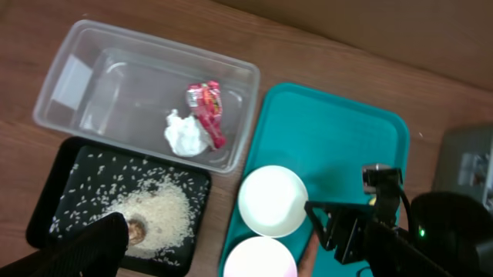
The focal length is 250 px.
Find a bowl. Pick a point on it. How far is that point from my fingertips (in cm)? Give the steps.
Where the fingertips would meet: pixel (245, 227), depth ≈ 9.5 cm
Bowl: pixel (273, 196), depth ≈ 45.5 cm
Forward = object depth − fingertip depth = 45.5 − 9.5 = 36.0 cm
Right of the fingertips ≈ 4.7 cm
Down from the fingertips ≈ 7.1 cm
Total distance = √(forward² + right² + down²) = √(36.0² + 4.7² + 7.1²) = 37.0 cm
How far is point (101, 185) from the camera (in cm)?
45.4
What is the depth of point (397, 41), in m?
0.494
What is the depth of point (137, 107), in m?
0.483
